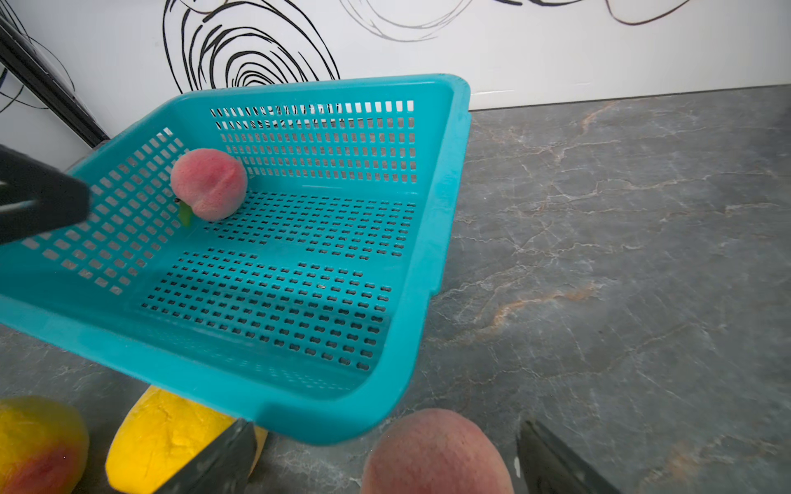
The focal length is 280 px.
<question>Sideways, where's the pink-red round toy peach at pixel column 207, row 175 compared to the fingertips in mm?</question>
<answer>It comes to 201 millimetres to the left.</answer>
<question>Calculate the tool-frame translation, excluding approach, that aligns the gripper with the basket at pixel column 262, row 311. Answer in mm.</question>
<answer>It's 121 millimetres to the left and 75 millimetres down.</answer>
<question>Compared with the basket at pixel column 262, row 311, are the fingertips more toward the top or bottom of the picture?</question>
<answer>The fingertips are closer to the bottom edge than the basket at pixel column 262, row 311.</answer>
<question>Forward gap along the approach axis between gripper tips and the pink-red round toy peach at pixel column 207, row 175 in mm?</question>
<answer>235 millimetres.</answer>
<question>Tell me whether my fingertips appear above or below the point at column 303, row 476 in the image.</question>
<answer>The fingertips appear above the point at column 303, row 476 in the image.</answer>
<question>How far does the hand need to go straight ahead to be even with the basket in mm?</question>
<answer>Looks like 138 millimetres.</answer>
